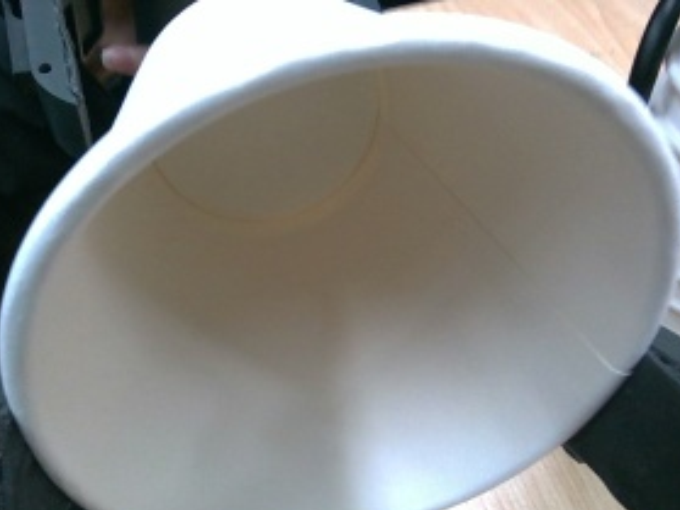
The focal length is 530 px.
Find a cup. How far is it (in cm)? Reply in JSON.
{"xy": [325, 303], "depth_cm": 10.3}
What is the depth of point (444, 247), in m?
0.093
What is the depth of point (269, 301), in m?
0.103
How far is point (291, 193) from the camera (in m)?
0.114
